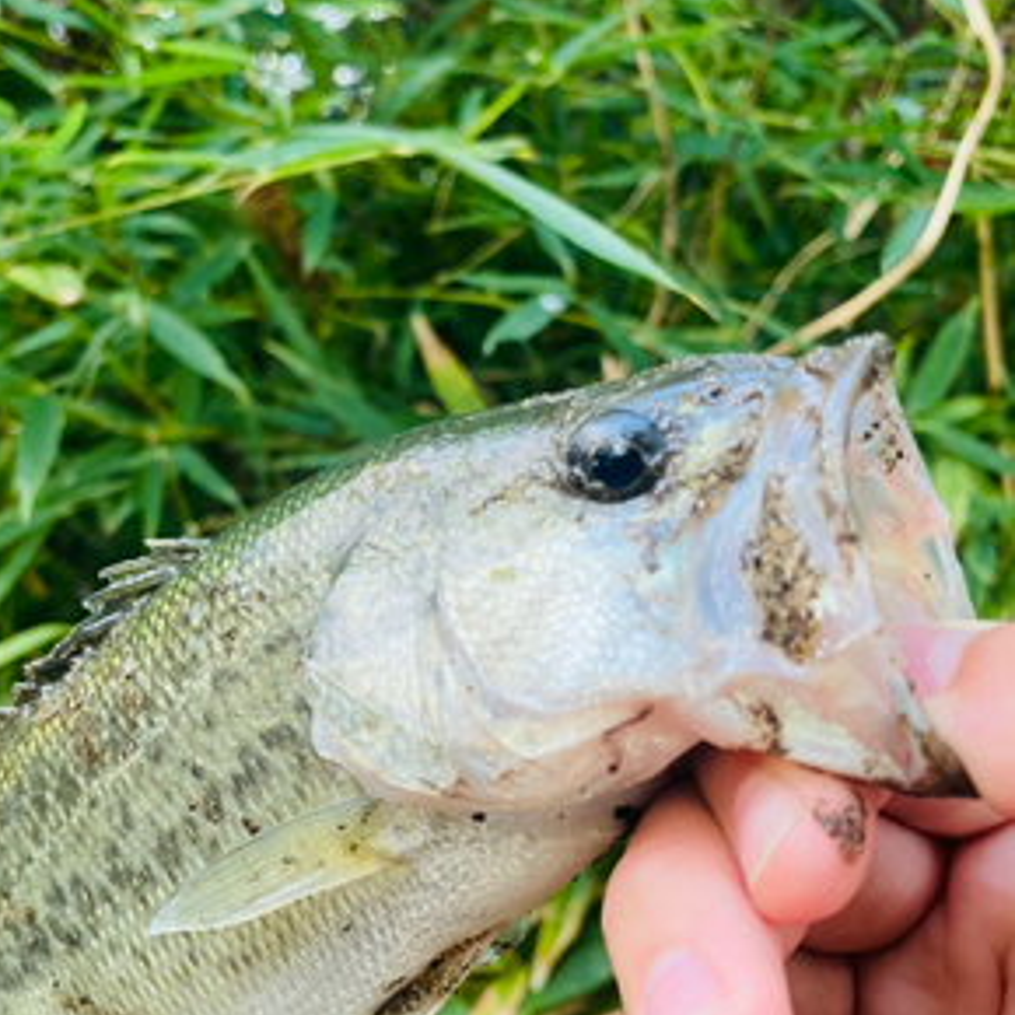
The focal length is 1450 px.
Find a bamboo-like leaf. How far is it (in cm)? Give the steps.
Position in the image: (558, 215)
Endpoints: (421, 134), (712, 306)
Size in the image = sqrt((712 - 421)^2 + (306 - 134)^2) = 338 px
True size ≈ 7.0 cm
Distance = focal length * true size / size in the image = 1450 * 7.0 / 338 = 30.0 cm
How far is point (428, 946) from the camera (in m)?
0.229
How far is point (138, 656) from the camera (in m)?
0.256
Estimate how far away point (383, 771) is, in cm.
21.0
